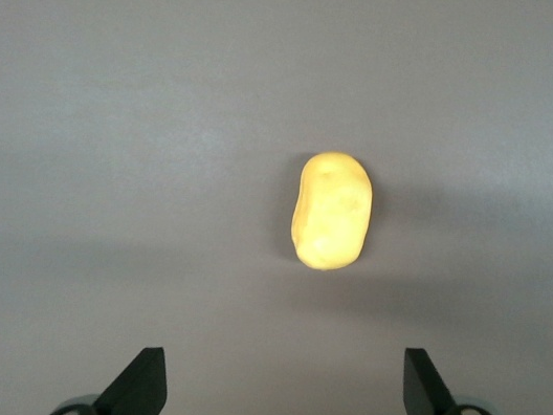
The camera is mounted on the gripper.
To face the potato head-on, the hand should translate 2.5 cm to the right and 5.6 cm up.
